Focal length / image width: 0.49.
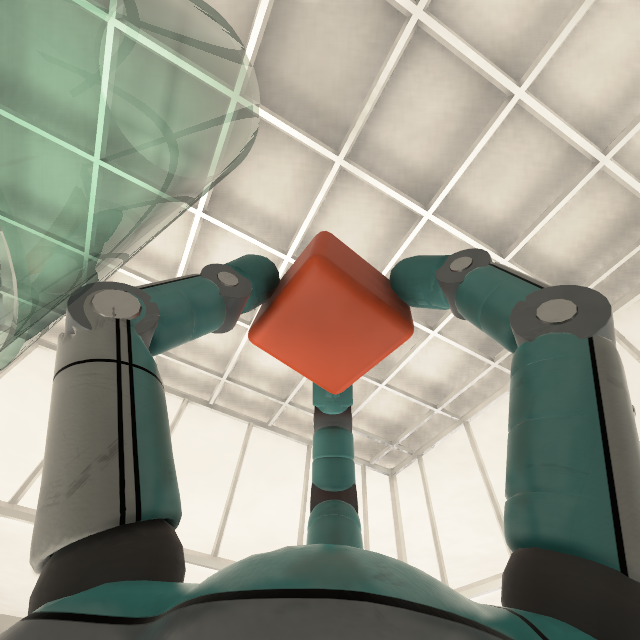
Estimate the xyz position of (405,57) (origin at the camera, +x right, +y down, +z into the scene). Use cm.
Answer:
(4.5, -13.9, 17.3)

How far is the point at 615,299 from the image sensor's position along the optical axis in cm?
24.8

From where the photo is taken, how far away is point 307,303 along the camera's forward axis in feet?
0.34

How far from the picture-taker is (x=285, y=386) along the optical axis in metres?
0.33

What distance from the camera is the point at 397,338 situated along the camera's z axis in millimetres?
108

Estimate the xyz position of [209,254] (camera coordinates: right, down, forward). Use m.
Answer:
(-0.084, -0.050, 0.248)

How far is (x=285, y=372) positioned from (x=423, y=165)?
0.692 ft

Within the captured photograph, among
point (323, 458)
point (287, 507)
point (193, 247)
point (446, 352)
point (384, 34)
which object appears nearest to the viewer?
point (323, 458)

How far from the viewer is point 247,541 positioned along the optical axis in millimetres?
569

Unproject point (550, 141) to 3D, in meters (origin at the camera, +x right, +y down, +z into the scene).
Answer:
(0.135, -0.105, 0.191)

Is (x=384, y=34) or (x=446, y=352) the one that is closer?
(x=384, y=34)

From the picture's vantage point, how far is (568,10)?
0.519ft

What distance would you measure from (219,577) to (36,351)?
15.68 inches

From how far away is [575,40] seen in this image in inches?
6.47

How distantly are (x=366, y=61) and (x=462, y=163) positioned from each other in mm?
75

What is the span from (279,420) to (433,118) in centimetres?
30.8

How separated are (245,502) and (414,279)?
0.49 m

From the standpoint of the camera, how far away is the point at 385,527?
0.50 m

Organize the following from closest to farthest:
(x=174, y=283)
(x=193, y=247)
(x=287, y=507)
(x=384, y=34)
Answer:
(x=174, y=283) < (x=384, y=34) < (x=193, y=247) < (x=287, y=507)

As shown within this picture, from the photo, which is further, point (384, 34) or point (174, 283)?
point (384, 34)

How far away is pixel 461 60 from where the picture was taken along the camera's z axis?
17.2cm

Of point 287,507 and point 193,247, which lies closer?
point 193,247

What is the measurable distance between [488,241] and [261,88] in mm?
175
